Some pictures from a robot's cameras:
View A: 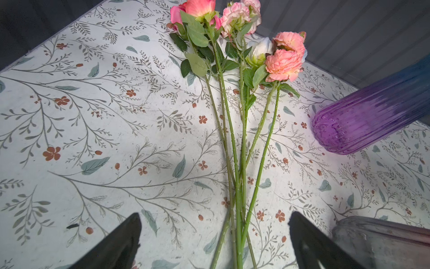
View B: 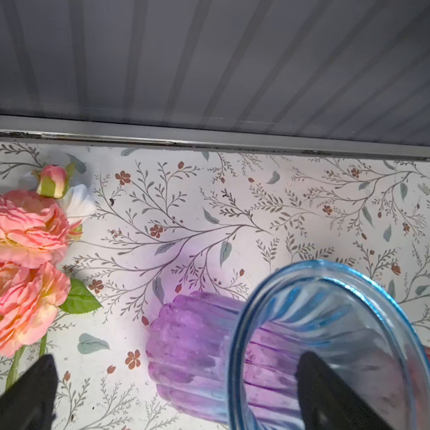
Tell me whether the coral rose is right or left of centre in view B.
left
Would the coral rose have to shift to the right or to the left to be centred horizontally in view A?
left
